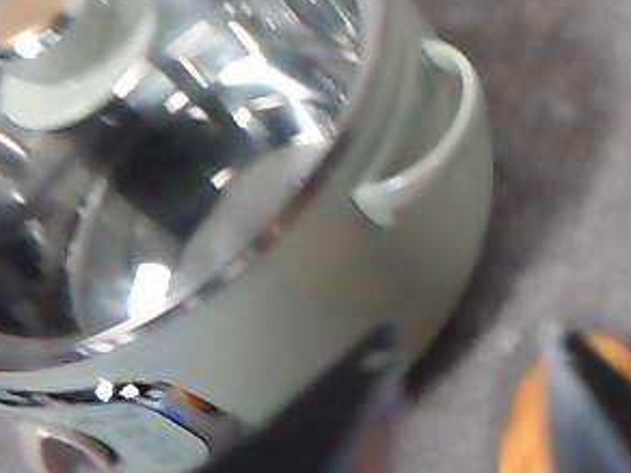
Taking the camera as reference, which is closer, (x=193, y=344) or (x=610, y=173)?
(x=193, y=344)

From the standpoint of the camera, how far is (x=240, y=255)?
34.0 cm

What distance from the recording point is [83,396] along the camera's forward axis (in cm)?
37.0

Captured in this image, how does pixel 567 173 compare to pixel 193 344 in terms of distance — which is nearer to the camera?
pixel 193 344

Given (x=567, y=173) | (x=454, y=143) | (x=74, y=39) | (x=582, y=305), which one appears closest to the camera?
(x=454, y=143)

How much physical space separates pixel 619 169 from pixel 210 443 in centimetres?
21.5

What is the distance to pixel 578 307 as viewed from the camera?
418 mm

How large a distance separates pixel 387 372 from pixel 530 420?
0.257m

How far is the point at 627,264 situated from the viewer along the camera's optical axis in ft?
1.360

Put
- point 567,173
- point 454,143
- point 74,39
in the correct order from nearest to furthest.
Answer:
point 454,143 < point 74,39 < point 567,173

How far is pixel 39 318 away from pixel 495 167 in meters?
0.220

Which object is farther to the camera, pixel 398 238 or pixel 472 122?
pixel 398 238

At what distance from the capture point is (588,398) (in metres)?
0.103

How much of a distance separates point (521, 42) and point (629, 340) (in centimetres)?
18.7

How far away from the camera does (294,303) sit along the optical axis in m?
0.359

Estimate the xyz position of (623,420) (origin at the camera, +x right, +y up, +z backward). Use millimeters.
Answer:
(31, -19, -98)

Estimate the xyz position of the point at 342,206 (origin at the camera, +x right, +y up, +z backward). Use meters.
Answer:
(0.009, 0.011, -0.349)

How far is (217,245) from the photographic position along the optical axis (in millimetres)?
505

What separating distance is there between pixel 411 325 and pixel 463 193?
0.059 m

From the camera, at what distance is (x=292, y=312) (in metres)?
0.360

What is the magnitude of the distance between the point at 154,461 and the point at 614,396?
1.045 ft

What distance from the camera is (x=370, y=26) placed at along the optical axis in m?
0.362

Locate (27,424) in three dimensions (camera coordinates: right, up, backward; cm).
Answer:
(-10.6, -7.0, -39.7)
